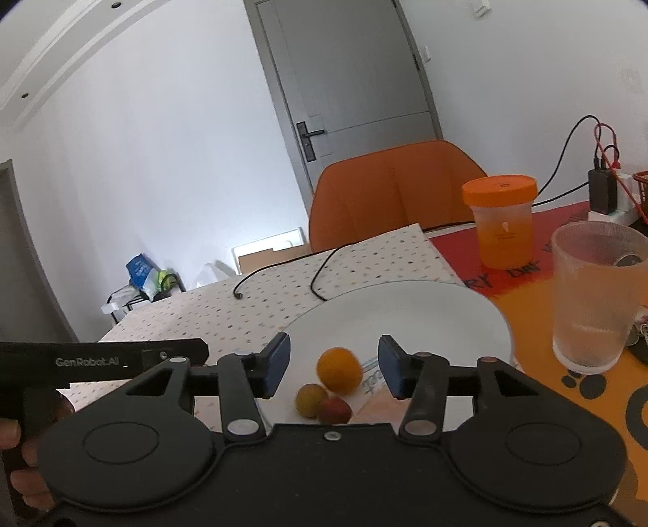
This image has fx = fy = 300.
- the spot at pixel (325,119) z distance from camera: 150 cm
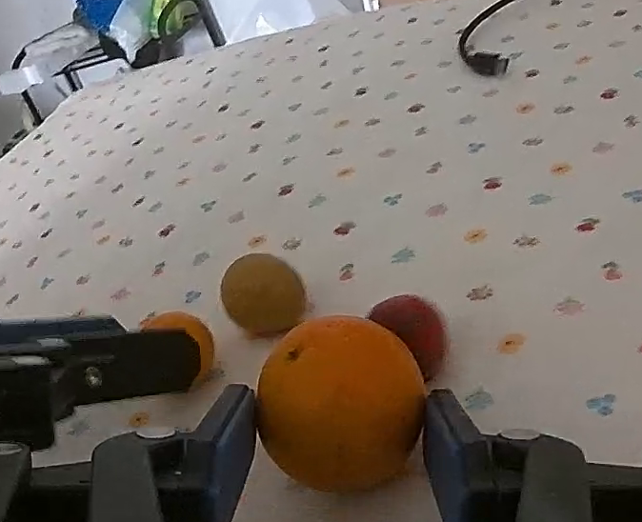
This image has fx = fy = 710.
- the spot at pixel (190,420) z distance from camera: 21 cm
